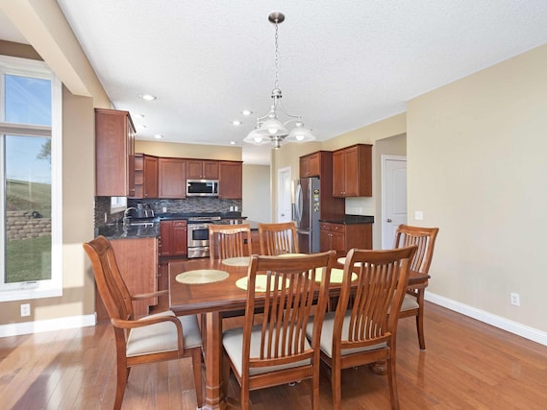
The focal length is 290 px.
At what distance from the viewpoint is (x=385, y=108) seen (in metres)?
4.36

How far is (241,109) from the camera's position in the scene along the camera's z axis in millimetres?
4497

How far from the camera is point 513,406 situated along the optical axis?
1.78m

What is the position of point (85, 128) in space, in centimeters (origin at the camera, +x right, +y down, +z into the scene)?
(-192, -78, 298)

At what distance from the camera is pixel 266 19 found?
225cm

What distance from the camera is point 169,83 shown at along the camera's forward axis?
137 inches

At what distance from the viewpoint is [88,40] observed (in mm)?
2556

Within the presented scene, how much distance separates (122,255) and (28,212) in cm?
94

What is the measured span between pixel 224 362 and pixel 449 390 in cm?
160

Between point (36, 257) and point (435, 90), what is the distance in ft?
15.7

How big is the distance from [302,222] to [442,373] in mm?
4045

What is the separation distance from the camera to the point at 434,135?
3636mm

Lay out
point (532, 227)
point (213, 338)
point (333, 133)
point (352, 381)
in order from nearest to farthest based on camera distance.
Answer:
point (213, 338) → point (352, 381) → point (532, 227) → point (333, 133)

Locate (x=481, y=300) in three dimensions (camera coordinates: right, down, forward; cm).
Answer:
(222, 102, 312)

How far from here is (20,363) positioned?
2.27 meters

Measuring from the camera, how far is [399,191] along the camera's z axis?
530 centimetres

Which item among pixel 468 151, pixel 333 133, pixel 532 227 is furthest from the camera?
pixel 333 133

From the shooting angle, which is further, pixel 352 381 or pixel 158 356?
pixel 352 381

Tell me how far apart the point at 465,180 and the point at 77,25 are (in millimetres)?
3991

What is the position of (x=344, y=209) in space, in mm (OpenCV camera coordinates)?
(1463, 99, 5997)

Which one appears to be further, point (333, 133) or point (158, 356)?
point (333, 133)

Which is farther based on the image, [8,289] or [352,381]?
[8,289]

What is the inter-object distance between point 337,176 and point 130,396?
4.72m
